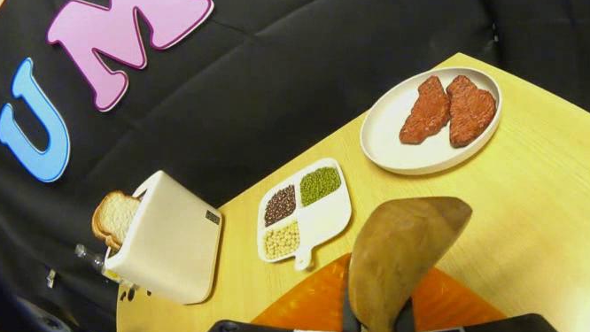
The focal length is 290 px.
Which is the far one, the surface at column 297, row 263 or the surface at column 386, row 20? Answer: the surface at column 386, row 20
Quick check: how far is the surface at column 386, row 20 from the surface at column 131, row 173? I need it in inches. Don't use digits. Answer: twenty-eight inches
camera distance: the surface at column 536, row 79 less than the surface at column 499, row 150? Answer: no
What's the distance between the surface at column 513, row 189 and the surface at column 536, row 79? I need it in inches. Don't use digits. Answer: twenty-five inches
